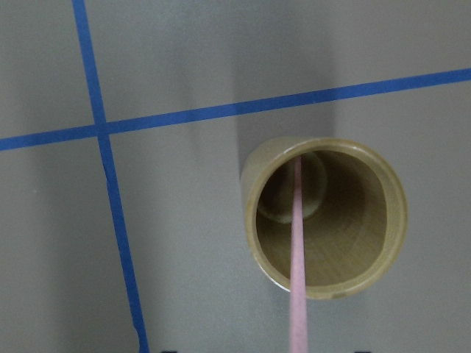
Ignore everything else; how wide is the tan cup? I need it in inches. Reply in plain English. Answer: To grasp the tan cup, the gripper must open about 3 in.
What's the depth to the tan cup? I need it in inches. Reply in plain English. Answer: From the lens, the tan cup is about 9 in away.
